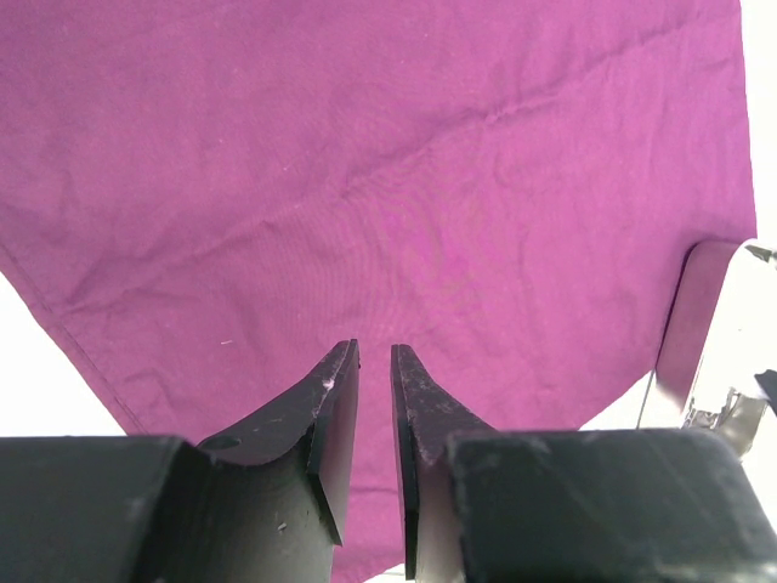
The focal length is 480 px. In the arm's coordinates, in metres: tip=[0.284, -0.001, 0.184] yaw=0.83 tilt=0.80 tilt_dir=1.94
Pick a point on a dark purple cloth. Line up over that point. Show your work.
Dark purple cloth: at (247, 185)
Going straight down, the gripper lands at: (271, 277)
Gap right in the image ≈ -0.012 m
Gap up in the image ≈ 0.058 m
Image right, in the arm's axes = (cos(yaw), sin(yaw)) = (cos(0.83), sin(0.83)) = (0.675, 0.738)
Image up, in the arm's axes = (-sin(yaw), cos(yaw)) = (-0.738, 0.675)
Move = gap right · image right + gap up · image up = -0.012 · (0.675, 0.738) + 0.058 · (-0.738, 0.675) = (-0.051, 0.030) m
Target = tip + move = (0.284, -0.001) + (-0.051, 0.030) = (0.233, 0.029) m
Distance to move = √((-0.051)² + 0.030²) = 0.059 m
Lined up to begin with (within 0.02 m)? 0.059 ≥ 0.02, so no
